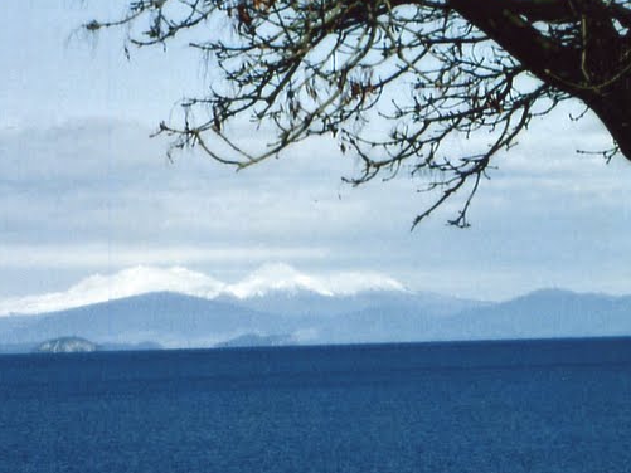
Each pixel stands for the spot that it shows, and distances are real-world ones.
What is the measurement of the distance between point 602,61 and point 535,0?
680 mm

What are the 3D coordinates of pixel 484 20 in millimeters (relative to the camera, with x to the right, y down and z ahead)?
(1233, -1574, 9185)

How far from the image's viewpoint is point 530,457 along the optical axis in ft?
245

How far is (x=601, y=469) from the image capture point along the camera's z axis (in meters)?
66.7

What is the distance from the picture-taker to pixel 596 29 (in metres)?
9.28

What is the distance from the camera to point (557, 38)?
9409mm

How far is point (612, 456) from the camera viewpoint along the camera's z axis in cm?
7395

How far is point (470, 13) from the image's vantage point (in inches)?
360

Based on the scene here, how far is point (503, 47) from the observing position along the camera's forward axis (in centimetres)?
943

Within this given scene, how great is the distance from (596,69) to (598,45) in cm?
18

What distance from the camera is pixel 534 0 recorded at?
938cm

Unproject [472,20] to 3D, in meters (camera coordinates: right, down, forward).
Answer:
(1.16, -1.58, 9.25)

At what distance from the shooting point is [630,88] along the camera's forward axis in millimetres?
9073

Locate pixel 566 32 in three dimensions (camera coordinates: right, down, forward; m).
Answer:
(1.85, -1.52, 9.27)
